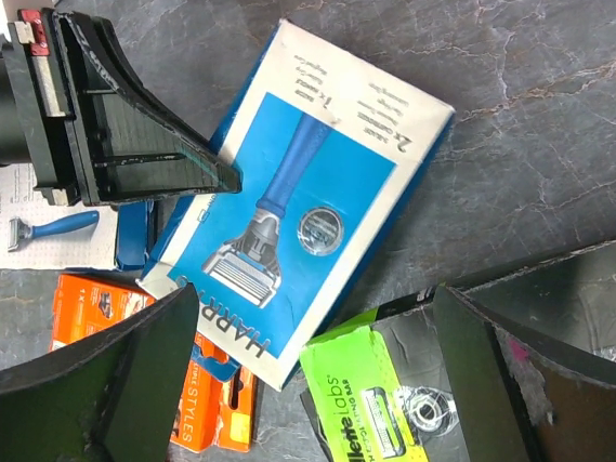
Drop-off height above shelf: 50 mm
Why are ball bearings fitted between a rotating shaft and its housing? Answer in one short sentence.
They reduce friction so the shaft can turn smoothly while being supported.

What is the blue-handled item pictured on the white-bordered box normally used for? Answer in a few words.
Shaving hair

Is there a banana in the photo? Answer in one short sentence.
No, there is no banana in the photo.

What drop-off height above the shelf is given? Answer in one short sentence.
The drop-off height given is 50 mm above the shelf.

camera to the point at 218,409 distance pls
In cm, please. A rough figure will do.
30 centimetres

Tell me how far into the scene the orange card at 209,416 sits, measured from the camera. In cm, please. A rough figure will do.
30 centimetres

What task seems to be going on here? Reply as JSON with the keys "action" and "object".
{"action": "picking up", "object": "boxed product"}

